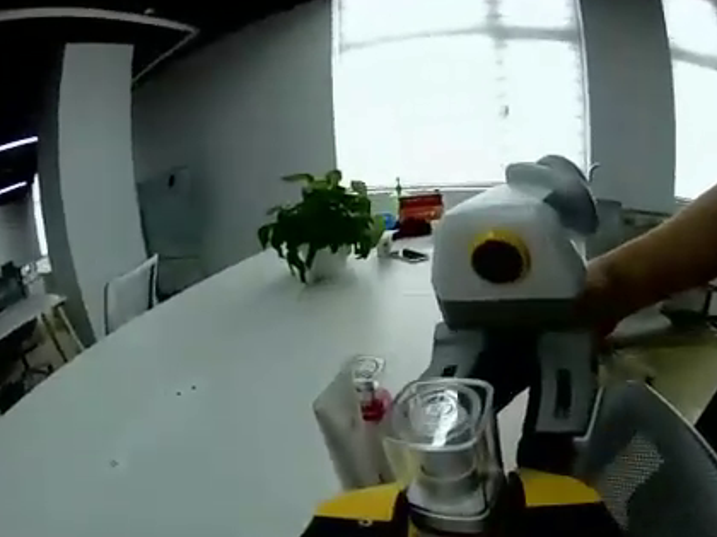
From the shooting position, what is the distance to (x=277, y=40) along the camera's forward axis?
249.2 cm

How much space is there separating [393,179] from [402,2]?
55.41 inches

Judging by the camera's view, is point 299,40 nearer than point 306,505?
No

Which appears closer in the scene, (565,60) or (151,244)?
(565,60)

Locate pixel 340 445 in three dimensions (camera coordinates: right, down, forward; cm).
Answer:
(-1.9, 13.5, 25.5)

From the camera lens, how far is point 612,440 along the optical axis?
24.2 cm

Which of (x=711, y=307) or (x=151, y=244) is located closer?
(x=711, y=307)

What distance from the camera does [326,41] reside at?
237.6cm

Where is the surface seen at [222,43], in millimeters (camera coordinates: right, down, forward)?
(-1345, -2043, 2652)

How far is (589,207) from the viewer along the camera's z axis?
149mm

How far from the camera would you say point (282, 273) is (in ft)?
4.332

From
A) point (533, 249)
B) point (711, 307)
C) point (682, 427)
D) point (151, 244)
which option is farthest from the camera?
point (151, 244)

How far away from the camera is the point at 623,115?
1.751 m

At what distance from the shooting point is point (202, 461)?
1.407 ft

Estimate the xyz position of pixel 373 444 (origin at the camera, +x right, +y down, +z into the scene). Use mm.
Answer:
(8, 160, 304)

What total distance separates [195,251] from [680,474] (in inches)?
142.41

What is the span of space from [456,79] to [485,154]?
0.580 m

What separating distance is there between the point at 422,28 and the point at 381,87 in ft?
1.793

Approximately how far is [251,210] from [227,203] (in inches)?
10.76

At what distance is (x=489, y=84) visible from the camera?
211.0 centimetres

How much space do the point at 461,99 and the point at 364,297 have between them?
1.872m

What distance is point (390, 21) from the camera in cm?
220.6

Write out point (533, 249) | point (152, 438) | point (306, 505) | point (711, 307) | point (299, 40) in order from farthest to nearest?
point (299, 40) → point (711, 307) → point (152, 438) → point (306, 505) → point (533, 249)
